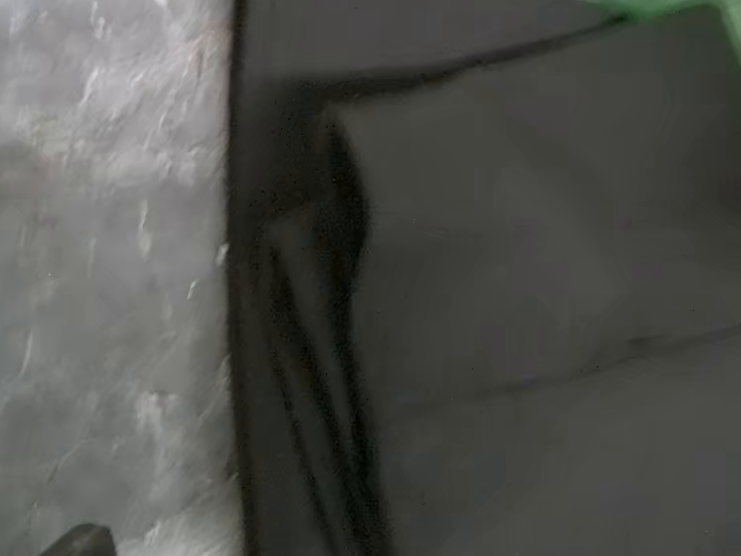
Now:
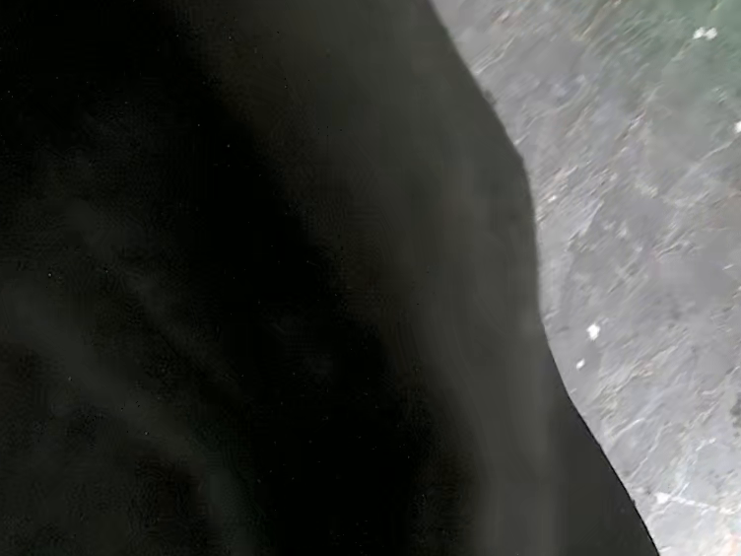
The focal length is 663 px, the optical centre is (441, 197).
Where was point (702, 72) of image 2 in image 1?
out of view
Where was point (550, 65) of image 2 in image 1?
out of view
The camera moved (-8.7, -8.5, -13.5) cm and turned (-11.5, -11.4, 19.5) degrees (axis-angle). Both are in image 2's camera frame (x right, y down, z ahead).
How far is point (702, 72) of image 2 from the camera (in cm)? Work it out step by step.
In image 1: out of view, so can't triangulate
Depth by eye ≈ 36.1 cm
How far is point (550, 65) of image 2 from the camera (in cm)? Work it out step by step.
In image 1: out of view, so can't triangulate
Depth by eye ≈ 34.8 cm
